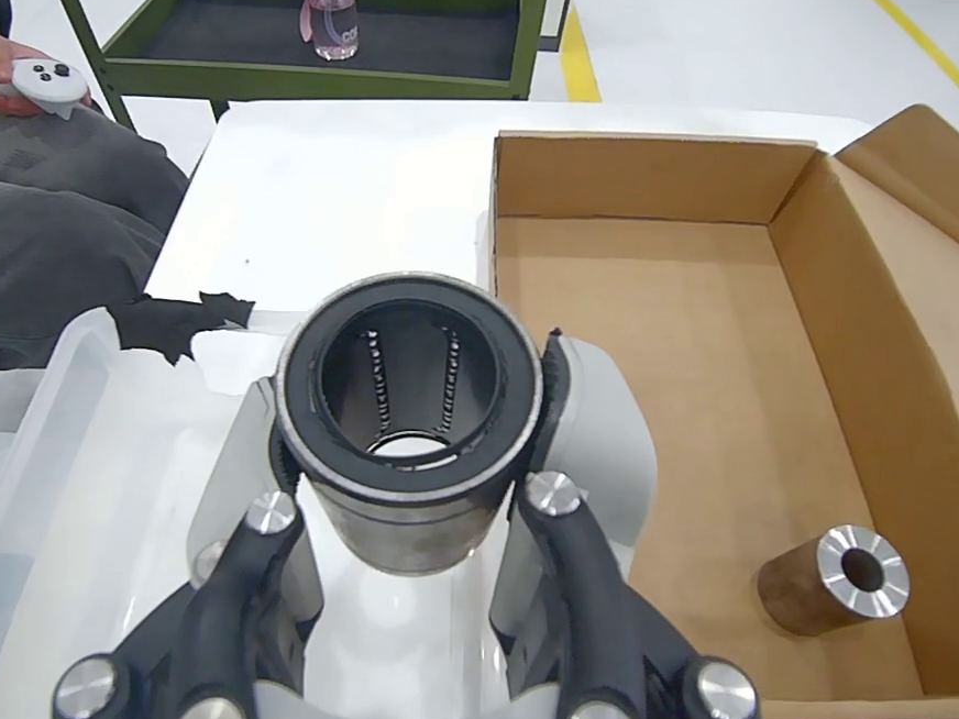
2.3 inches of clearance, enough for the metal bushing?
yes
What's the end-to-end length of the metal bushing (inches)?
2.5
